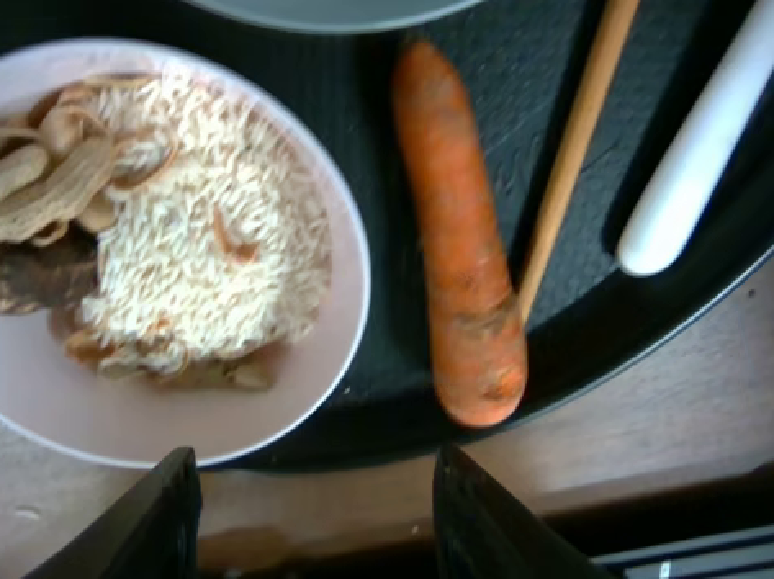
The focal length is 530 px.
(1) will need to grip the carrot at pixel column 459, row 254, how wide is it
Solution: 2.4 cm
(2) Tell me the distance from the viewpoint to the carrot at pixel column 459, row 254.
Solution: 15.9 cm
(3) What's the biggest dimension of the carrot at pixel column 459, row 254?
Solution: 12.3 cm
